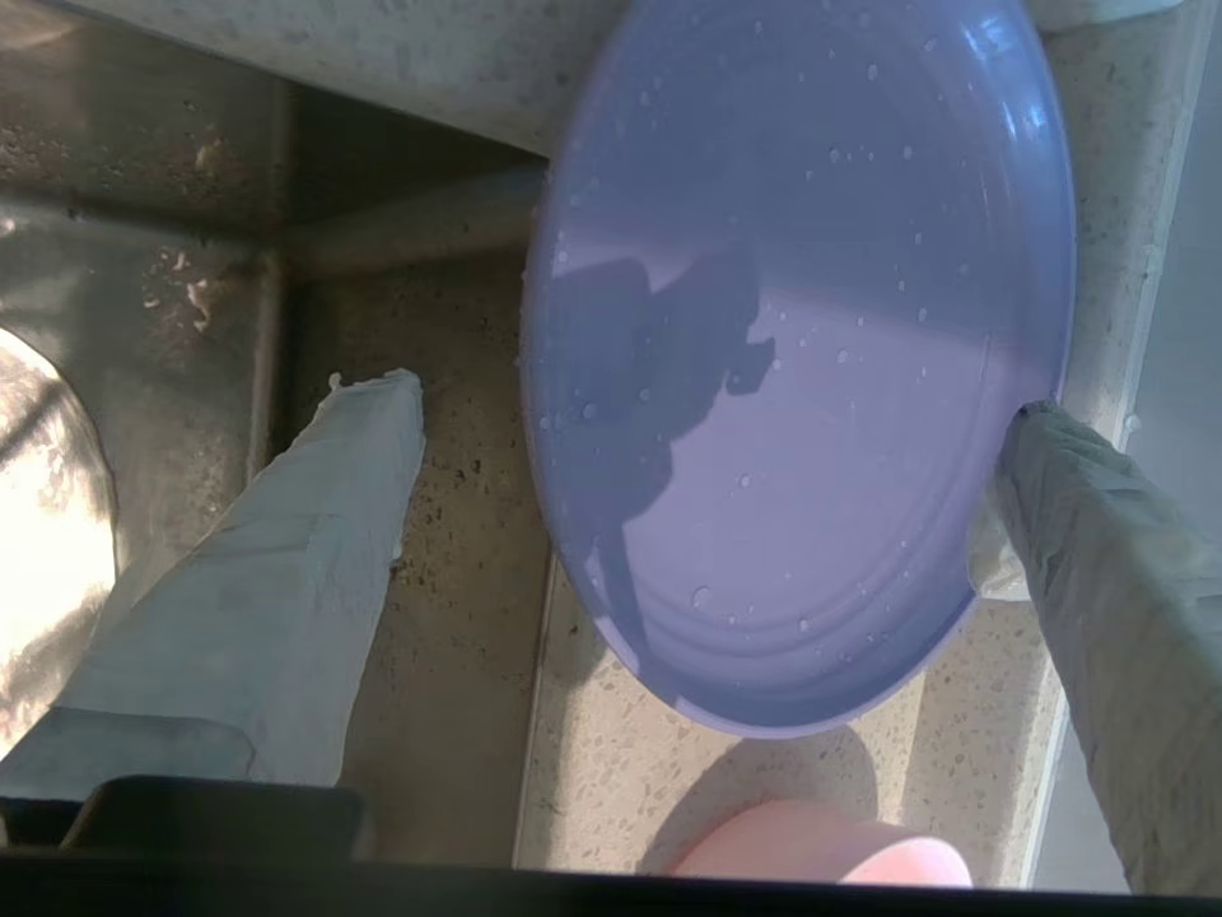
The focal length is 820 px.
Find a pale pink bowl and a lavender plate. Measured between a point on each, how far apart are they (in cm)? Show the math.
Pale pink bowl: at (822, 856), depth ≈ 21.7 cm
Lavender plate: at (798, 382), depth ≈ 21.6 cm
Offset across the image ≈ 12.7 cm
Depth offset = 21.7 − 21.6 = 0.1 cm
Straight-line distance = √(offset across the image² + depth offset²) = √(12.7² + 0.1²) = 12.7 cm
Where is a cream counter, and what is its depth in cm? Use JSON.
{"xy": [605, 777], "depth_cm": 21.3}
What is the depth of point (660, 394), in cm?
18.9
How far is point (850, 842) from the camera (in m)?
0.220
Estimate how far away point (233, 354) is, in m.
0.345
